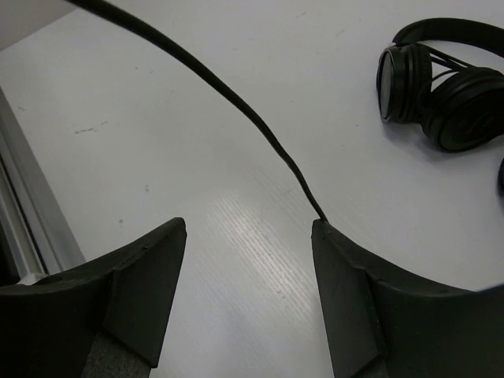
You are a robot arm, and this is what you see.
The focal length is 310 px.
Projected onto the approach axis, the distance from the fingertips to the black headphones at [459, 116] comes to 0.115 m.
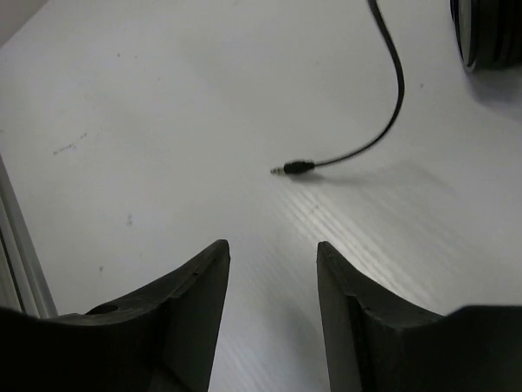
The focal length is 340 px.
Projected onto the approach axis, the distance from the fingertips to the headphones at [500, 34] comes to 0.081 m.
